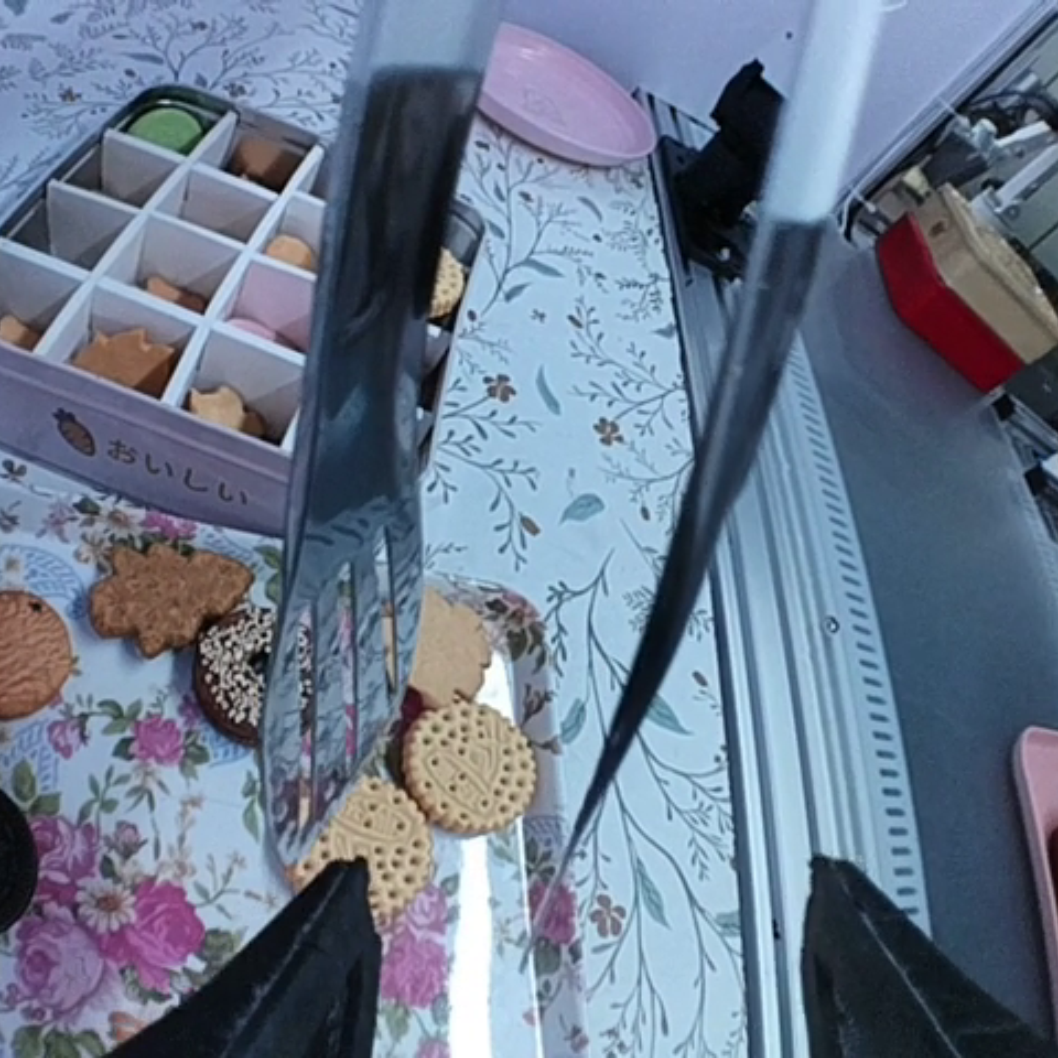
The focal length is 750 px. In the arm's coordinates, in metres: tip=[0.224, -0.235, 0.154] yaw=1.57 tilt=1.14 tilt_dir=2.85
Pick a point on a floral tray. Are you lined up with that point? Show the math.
Floral tray: pixel (135, 794)
Going straight down, the gripper lands at: (332, 930)
Error right in the picture ≈ -0.067 m
Error up in the picture ≈ 0.029 m
Picture right, in the arm's axes = (cos(yaw), sin(yaw)) = (cos(1.57), sin(1.57)) = (0.001, 1.000)
Picture up, in the arm's axes = (-sin(yaw), cos(yaw)) = (-1.000, 0.001)
Move = error right × picture right + error up × picture up = -0.067 × (0.001, 1.000) + 0.029 × (-1.000, 0.001) = (-0.029, -0.067) m
Goal = tip + move = (0.224, -0.235) + (-0.029, -0.067) = (0.195, -0.302) m
Length of the move = √((-0.029)² + (-0.067)²) = 0.073 m
Lined up (within 0.02 m)? 0.073 ≥ 0.02, so no
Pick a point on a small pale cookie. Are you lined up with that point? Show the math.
Small pale cookie: pixel (468, 761)
Going straight down, the gripper lands at: (332, 930)
Error right in the picture ≈ 0.038 m
Error up in the picture ≈ 0.062 m
Picture right, in the arm's axes = (cos(yaw), sin(yaw)) = (cos(1.57), sin(1.57)) = (0.001, 1.000)
Picture up, in the arm's axes = (-sin(yaw), cos(yaw)) = (-1.000, 0.001)
Move = error right × picture right + error up × picture up = 0.038 × (0.001, 1.000) + 0.062 × (-1.000, 0.001) = (-0.062, 0.038) m
Goal = tip + move = (0.224, -0.235) + (-0.062, 0.038) = (0.162, -0.197) m
Length of the move = √((-0.062)² + 0.038²) = 0.073 m
Lined up (within 0.02 m)? 0.073 ≥ 0.02, so no
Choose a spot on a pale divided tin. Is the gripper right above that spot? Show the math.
Pale divided tin: pixel (131, 210)
Going straight down, the gripper lands at: (332, 930)
Error right in the picture ≈ -0.139 m
Error up in the picture ≈ 0.217 m
Picture right, in the arm's axes = (cos(yaw), sin(yaw)) = (cos(1.57), sin(1.57)) = (0.001, 1.000)
Picture up, in the arm's axes = (-sin(yaw), cos(yaw)) = (-1.000, 0.001)
Move = error right × picture right + error up × picture up = -0.139 × (0.001, 1.000) + 0.217 × (-1.000, 0.001) = (-0.217, -0.139) m
Goal = tip + move = (0.224, -0.235) + (-0.217, -0.139) = (0.007, -0.374) m
Length of the move = √((-0.217)² + (-0.139)²) = 0.258 m
Lined up (within 0.02 m)? 0.258 ≥ 0.02, so no
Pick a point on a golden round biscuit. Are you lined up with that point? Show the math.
Golden round biscuit: pixel (7, 644)
Going straight down, the gripper lands at: (332, 930)
Error right in the picture ≈ -0.118 m
Error up in the picture ≈ 0.060 m
Picture right, in the arm's axes = (cos(yaw), sin(yaw)) = (cos(1.57), sin(1.57)) = (0.001, 1.000)
Picture up, in the arm's axes = (-sin(yaw), cos(yaw)) = (-1.000, 0.001)
Move = error right × picture right + error up × picture up = -0.118 × (0.001, 1.000) + 0.060 × (-1.000, 0.001) = (-0.060, -0.118) m
Goal = tip + move = (0.224, -0.235) + (-0.060, -0.118) = (0.164, -0.353) m
Length of the move = √((-0.060)² + (-0.118)²) = 0.132 m
Lined up (within 0.02 m)? 0.132 ≥ 0.02, so no
